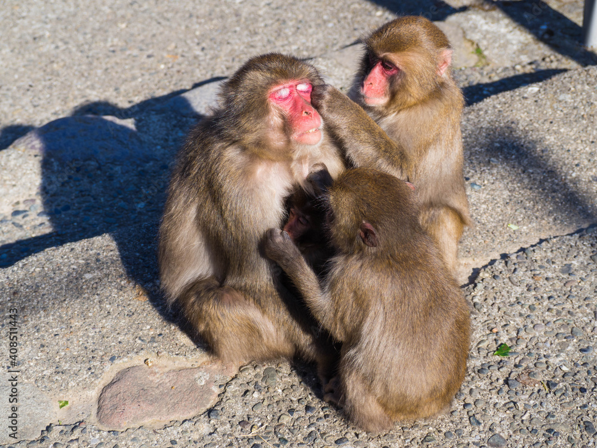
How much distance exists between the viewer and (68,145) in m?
4.55

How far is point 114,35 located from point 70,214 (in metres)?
3.08

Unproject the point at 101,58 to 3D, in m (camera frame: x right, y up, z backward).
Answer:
(-2.12, 1.79, -6.20)

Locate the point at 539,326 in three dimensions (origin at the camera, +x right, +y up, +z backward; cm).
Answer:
(122, -52, -291)

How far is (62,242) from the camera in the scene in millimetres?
3969

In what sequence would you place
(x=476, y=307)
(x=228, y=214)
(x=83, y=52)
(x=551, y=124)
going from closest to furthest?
(x=228, y=214) < (x=476, y=307) < (x=551, y=124) < (x=83, y=52)

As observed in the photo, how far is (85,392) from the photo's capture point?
2.62 m

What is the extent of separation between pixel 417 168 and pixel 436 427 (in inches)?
50.9

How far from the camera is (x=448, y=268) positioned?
9.20 ft

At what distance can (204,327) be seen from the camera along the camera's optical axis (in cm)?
262

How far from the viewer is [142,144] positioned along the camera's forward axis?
4.89m

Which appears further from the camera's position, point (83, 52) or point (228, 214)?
point (83, 52)

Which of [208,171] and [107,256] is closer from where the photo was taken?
[208,171]

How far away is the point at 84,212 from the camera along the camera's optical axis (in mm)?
4250

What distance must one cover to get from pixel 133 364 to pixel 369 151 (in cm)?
155

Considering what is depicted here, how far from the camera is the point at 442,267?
2.47 meters

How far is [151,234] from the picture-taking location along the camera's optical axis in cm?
357

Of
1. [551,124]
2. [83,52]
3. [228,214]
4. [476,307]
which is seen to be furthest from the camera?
[83,52]

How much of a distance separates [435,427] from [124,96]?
449cm

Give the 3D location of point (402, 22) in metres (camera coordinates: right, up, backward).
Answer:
(0.55, 1.06, -3.03)

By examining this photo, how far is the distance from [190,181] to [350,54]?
3299mm

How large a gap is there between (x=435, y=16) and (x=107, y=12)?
12.6 ft

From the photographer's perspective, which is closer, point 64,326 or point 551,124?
point 64,326
